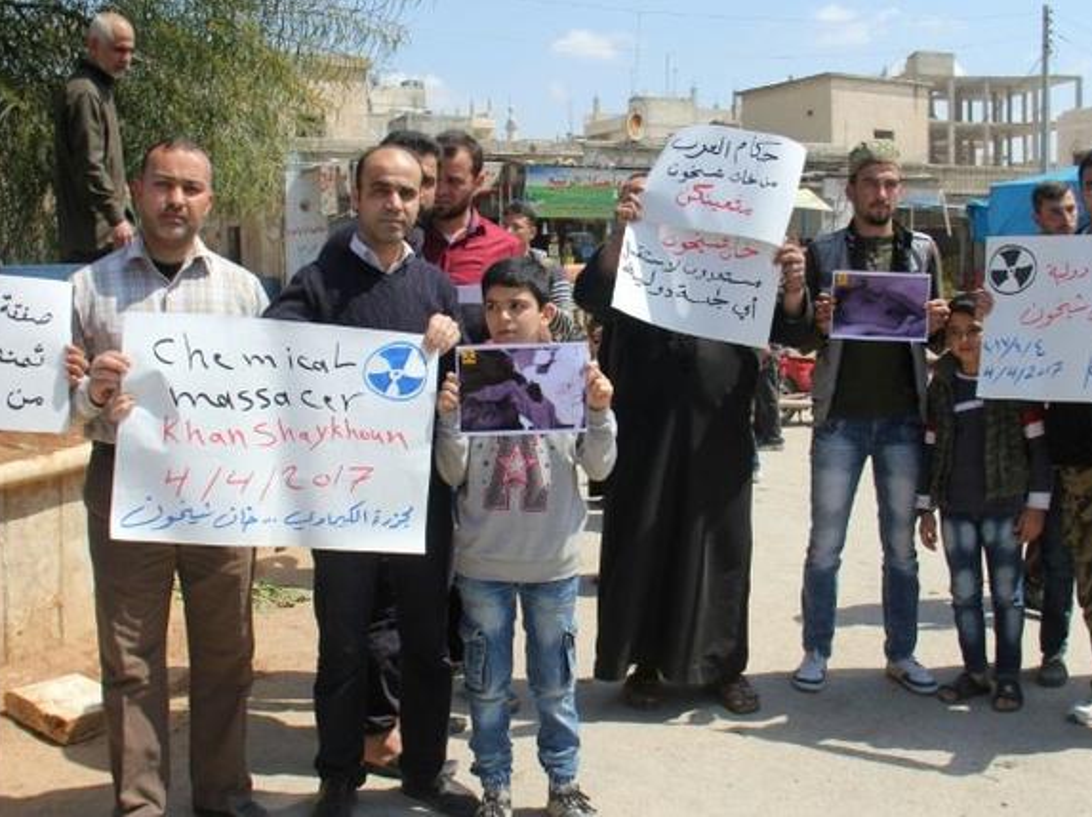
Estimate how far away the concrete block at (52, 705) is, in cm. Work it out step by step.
Opposite edges: (3, 709), (103, 709)
True size ≈ 37.3 cm
Size in the image = 103 − 3 = 100 px
Focal length ≈ 1160 px
Depth = focal length × true size ÷ size in the image = 1160 × 37.3 ÷ 100 = 432.7 cm
